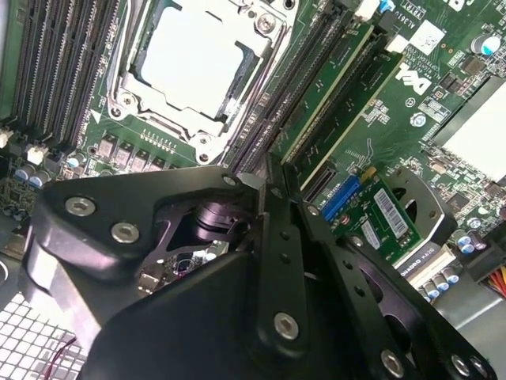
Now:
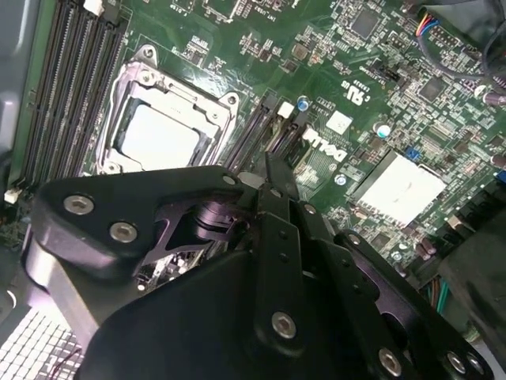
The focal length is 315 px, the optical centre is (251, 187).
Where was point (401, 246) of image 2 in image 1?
[481, 211]
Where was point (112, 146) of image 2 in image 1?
[128, 71]
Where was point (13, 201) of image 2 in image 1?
[1, 145]
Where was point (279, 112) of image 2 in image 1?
[357, 13]
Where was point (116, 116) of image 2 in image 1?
[134, 29]
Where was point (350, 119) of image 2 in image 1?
[442, 33]
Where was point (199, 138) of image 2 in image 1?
[243, 56]
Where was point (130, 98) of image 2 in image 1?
[154, 1]
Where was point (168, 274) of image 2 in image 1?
hidden
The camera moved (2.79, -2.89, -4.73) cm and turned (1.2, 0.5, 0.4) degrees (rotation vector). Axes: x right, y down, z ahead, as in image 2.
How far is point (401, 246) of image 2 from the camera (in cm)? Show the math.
Same point in image 1: (481, 211)
Lens distortion: small
With the camera's turn undone = (481, 211) rotated by (-1.2, -0.5, -0.4) degrees = (477, 216)
Parallax in x = 477 - 401 = 76 px
Pixels from centre = 477 - 251 = 226 px
Depth = (focal length · move right - pixels from centre · move ahead) / parallax = (315 · 2.79 - 226 · (-4.73)) / 76 = (878.85 - (-1068.98)) / 76 = 1947.83 / 76 = 25.6 cm
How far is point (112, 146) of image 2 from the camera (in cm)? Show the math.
Same point in image 1: (128, 71)
Lens distortion: small
With the camera's turn undone = (128, 71) rotated by (-1.2, -0.5, -0.4) degrees = (125, 79)
Parallax in y = 79 - 146 = -67 px
Pixels from centre = 79 - 187 = -108 px
Depth = (focal length · move down - pixels from centre · move ahead) / parallax = (315 · (-2.89) - (-108) · (-4.73)) / (-67) = (-910.35 - 510.84) / (-67) = -1421.19 / (-67) = 21.2 cm
